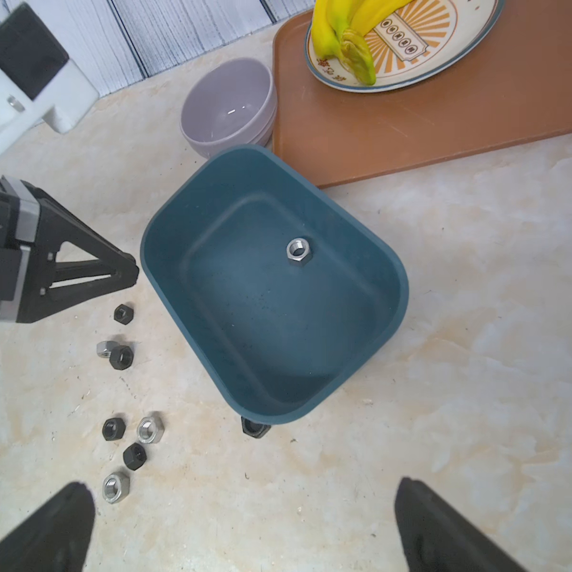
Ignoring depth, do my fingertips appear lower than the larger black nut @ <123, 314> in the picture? Yes.
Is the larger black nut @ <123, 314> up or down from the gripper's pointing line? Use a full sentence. In gripper coordinates, the vertical direction toward the larger black nut @ <123, 314> is down.
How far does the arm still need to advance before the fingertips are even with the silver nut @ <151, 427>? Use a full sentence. Measured along the approach axis, the fingertips are short of the silver nut @ <151, 427> by 6.9 inches.
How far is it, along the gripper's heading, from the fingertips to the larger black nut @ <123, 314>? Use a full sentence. Moving straight along its axis, the tool tip reaches the level of the larger black nut @ <123, 314> after 10.7 inches.
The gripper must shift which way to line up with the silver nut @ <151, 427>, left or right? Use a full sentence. Measured against the claw, the silver nut @ <151, 427> lies left.
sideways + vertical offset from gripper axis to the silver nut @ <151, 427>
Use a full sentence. The in-plane displacement from the gripper axis to the silver nut @ <151, 427> amounts to 3.8 inches left and 6.3 inches down.
